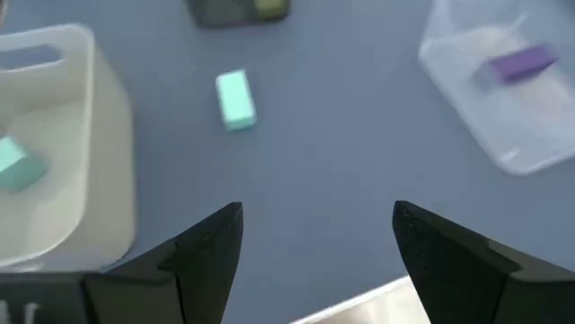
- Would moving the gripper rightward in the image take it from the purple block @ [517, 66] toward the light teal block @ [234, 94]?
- no
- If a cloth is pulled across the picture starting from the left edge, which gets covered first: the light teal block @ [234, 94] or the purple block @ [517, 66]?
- the light teal block
